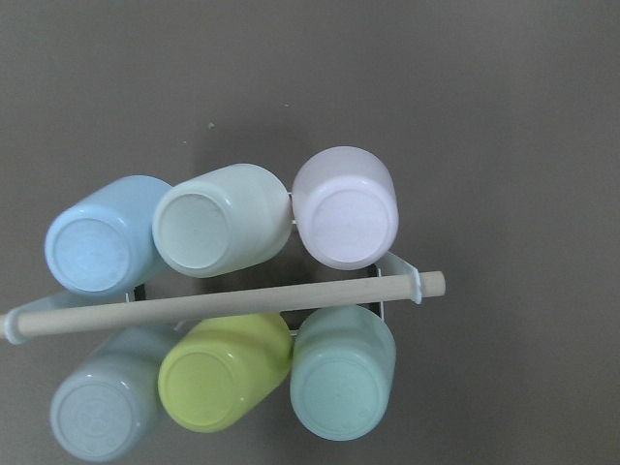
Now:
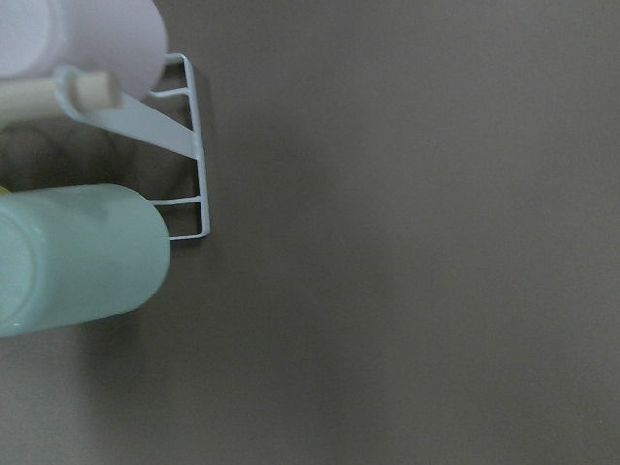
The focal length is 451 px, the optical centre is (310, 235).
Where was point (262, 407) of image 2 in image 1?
out of view
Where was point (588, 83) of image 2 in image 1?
out of view
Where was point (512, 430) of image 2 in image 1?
out of view
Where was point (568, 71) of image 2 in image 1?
out of view
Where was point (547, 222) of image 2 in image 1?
out of view
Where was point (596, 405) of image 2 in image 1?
out of view
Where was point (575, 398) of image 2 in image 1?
out of view
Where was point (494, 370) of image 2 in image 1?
out of view
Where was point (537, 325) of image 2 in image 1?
out of view
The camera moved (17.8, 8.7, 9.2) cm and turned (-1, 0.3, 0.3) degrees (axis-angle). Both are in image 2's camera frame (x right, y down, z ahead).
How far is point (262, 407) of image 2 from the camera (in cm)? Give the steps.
Match in image 1: out of view, so can't triangulate
Estimated depth ≈ 34.0 cm
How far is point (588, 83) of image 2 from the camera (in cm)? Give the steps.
Match in image 1: out of view, so can't triangulate
Estimated depth ≈ 32.5 cm
